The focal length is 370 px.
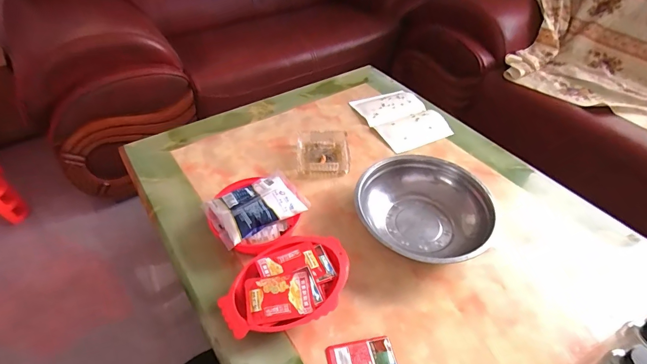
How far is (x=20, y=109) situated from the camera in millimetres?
1485

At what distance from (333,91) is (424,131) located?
1.046 ft

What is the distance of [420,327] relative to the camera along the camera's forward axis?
1.948ft

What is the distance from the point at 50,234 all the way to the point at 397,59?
1.576m

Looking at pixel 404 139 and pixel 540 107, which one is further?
pixel 540 107

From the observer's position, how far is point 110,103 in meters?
1.273

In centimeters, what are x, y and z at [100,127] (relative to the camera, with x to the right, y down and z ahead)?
(-73.0, -17.9, 121.2)

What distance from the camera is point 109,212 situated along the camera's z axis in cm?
142.0

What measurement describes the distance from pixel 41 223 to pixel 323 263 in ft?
4.410

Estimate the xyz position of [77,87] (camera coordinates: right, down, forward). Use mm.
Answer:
(-815, -314, 1229)

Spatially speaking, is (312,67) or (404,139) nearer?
(404,139)

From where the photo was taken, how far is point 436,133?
95.2 cm

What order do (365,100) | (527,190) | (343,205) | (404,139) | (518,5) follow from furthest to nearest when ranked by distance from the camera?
(518,5), (365,100), (404,139), (527,190), (343,205)

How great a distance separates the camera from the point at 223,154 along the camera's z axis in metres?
0.886

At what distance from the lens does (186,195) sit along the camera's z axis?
0.782 metres

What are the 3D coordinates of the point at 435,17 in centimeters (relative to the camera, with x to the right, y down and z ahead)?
(46.0, -67.8, 152.8)

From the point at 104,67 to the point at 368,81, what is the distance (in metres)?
0.843

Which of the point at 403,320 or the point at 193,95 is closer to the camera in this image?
the point at 403,320

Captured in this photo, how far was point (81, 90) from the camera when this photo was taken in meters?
1.231

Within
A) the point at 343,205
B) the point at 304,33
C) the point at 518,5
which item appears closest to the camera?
the point at 343,205

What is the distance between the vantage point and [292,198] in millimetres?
695

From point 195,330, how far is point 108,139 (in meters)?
0.744

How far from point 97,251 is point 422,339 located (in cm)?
131.1
